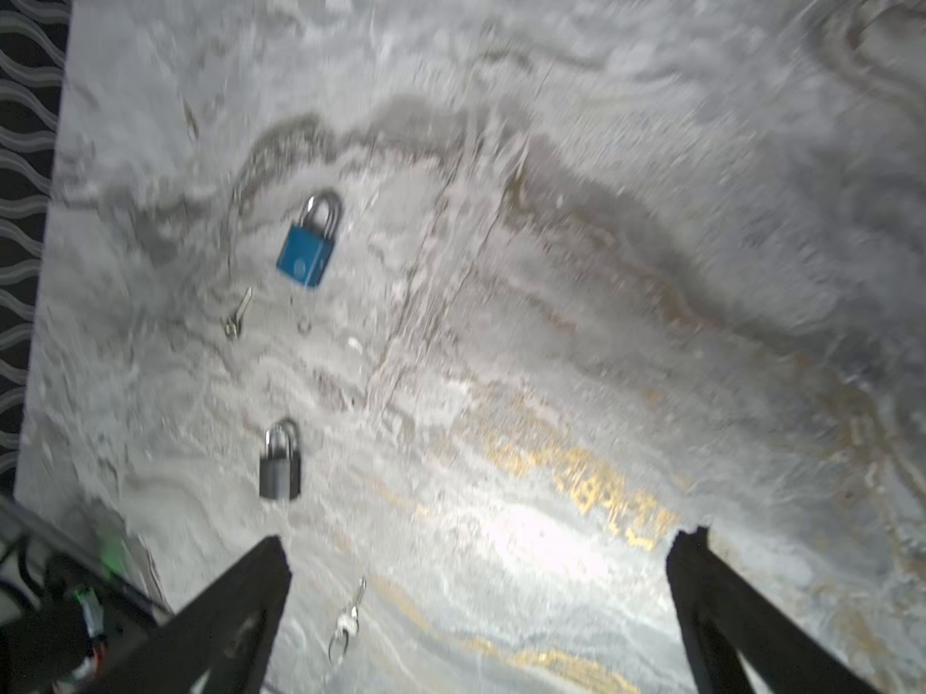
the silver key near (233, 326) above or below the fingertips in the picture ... Above.
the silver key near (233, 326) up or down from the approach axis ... Down.
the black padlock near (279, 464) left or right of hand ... Left.
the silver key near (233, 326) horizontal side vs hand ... Left.
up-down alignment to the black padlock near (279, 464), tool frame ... 11.3 centimeters down.
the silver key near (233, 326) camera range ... 32.3 centimeters.
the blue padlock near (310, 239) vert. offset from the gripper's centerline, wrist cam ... 2.2 centimeters up.
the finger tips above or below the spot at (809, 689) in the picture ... Above.
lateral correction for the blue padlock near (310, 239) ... Left.
